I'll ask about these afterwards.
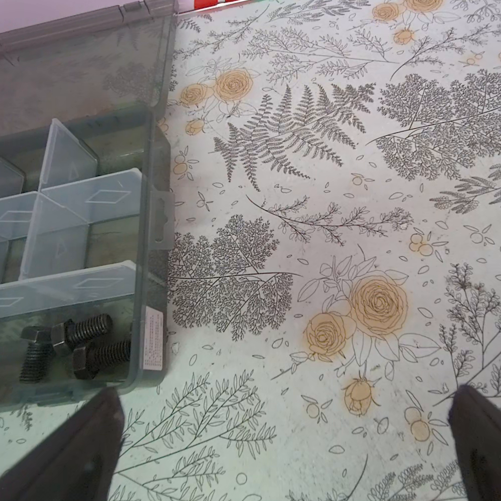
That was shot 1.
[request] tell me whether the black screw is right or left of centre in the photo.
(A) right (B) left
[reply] (B) left
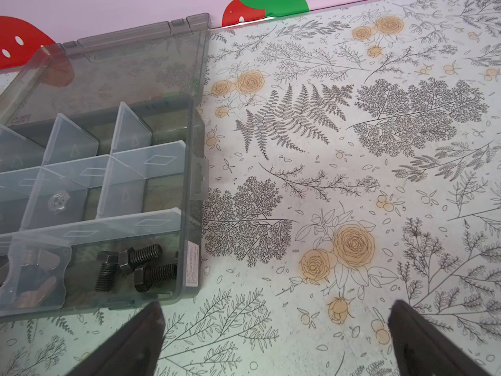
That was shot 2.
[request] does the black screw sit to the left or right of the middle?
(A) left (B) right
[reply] (A) left
